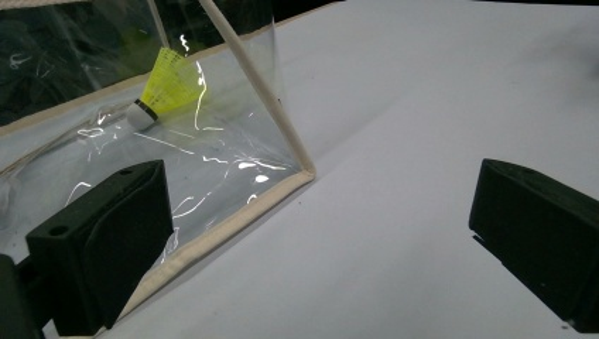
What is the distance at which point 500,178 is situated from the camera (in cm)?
7.8

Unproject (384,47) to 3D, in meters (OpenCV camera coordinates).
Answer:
(0.115, -0.165, 0.412)

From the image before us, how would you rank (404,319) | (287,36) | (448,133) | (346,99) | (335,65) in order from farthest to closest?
1. (287,36)
2. (335,65)
3. (346,99)
4. (448,133)
5. (404,319)

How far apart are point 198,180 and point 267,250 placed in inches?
3.63

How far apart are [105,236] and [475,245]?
177 millimetres

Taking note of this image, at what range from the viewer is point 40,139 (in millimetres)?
320

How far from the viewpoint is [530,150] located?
22.6cm

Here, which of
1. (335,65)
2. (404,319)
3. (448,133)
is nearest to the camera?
(404,319)

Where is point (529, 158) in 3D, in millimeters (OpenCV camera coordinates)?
(165, -8, 219)

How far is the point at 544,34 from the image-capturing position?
0.387 meters

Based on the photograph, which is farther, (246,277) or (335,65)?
(335,65)

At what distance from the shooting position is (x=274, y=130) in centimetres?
28.2

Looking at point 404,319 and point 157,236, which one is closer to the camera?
point 157,236

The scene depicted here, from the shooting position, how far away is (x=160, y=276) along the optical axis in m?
0.171

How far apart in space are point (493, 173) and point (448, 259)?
0.102m

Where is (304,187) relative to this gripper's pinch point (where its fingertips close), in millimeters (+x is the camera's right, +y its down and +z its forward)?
(-6, 11, 109)

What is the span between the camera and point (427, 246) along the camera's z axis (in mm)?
173

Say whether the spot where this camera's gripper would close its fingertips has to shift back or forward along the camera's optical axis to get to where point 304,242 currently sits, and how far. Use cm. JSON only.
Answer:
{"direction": "forward", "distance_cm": 7.2}

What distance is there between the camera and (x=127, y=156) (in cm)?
27.6

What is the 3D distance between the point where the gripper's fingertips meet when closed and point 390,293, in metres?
0.082

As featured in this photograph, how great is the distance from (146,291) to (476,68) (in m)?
0.372

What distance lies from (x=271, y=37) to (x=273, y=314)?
44.4 cm

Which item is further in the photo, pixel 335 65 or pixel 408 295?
pixel 335 65

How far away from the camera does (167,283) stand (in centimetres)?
17.1

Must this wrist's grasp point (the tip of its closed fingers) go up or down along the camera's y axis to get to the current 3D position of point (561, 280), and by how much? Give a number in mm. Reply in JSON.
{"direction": "down", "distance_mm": 22}

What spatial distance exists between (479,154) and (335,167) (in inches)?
4.24

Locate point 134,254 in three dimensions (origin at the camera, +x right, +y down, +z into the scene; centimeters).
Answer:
(-3.9, 2.0, 7.2)
